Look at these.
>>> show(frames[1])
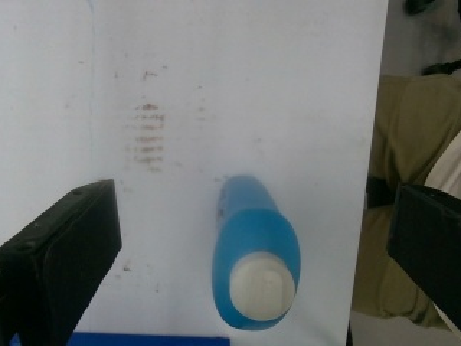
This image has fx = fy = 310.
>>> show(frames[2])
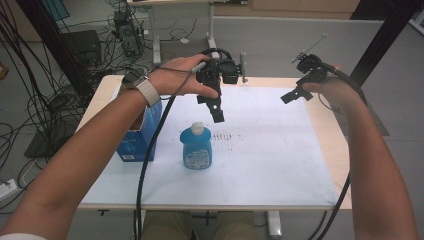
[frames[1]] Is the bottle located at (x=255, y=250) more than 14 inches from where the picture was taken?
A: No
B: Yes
A
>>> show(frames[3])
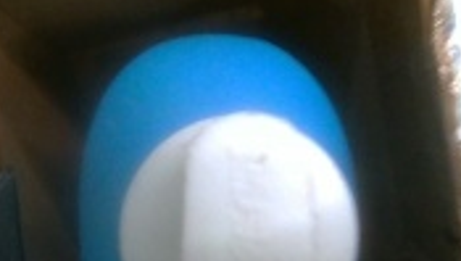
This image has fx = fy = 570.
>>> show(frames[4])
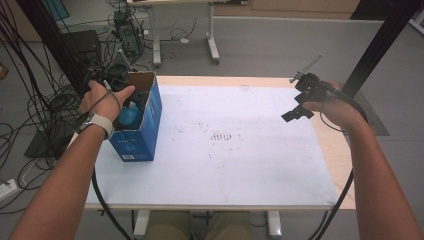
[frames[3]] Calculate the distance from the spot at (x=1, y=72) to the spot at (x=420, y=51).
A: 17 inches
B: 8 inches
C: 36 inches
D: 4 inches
D
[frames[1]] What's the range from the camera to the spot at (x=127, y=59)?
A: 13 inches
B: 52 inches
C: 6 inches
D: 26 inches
A
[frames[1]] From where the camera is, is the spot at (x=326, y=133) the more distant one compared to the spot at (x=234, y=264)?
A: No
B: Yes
B
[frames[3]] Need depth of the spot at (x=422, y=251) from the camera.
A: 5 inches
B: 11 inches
A
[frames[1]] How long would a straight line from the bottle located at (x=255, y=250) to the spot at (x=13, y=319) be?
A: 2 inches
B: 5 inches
B
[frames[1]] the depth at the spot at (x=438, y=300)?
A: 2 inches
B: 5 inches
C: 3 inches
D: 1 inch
C
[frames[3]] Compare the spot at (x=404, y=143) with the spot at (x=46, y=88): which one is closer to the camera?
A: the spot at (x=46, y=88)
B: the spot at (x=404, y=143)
B
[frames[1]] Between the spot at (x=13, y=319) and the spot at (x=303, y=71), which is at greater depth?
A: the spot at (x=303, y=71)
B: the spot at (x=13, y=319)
A
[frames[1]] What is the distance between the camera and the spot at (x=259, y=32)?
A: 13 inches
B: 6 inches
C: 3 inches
A
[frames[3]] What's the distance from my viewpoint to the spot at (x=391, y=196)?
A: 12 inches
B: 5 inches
B
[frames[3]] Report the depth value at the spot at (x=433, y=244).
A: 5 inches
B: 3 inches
A
